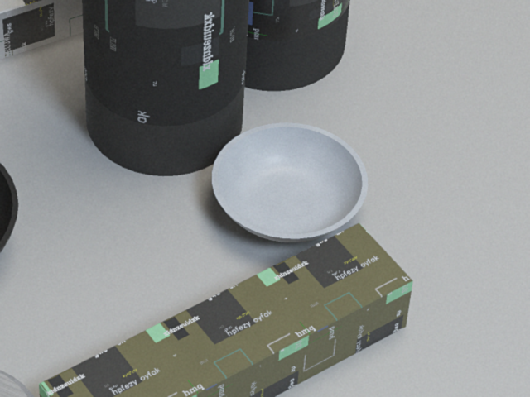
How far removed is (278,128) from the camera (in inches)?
43.78

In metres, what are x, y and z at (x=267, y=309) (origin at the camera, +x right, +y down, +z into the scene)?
(0.001, 0.055, 1.005)

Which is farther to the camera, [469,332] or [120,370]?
[469,332]

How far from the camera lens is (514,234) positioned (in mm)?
1097

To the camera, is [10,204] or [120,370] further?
[10,204]

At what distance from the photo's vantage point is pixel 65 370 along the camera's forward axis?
1.024 metres

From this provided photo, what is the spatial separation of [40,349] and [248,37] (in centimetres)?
22.1

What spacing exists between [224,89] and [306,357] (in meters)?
0.161

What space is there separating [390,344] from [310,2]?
0.656 feet

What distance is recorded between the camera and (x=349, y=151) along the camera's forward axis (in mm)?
1102

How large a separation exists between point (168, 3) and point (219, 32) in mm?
40

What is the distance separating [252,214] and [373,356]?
10.9 cm

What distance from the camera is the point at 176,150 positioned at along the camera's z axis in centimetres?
110.0

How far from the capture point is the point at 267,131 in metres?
1.111

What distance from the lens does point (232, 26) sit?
3.457ft

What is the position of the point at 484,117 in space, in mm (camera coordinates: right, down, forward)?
(125, -46, 1154)

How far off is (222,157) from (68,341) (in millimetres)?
136

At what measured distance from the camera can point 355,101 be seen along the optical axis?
115.9 cm

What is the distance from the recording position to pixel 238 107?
1.113 metres

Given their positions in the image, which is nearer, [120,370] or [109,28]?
[120,370]

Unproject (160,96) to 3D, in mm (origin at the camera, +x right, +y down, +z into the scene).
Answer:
(-55, -54, 1067)
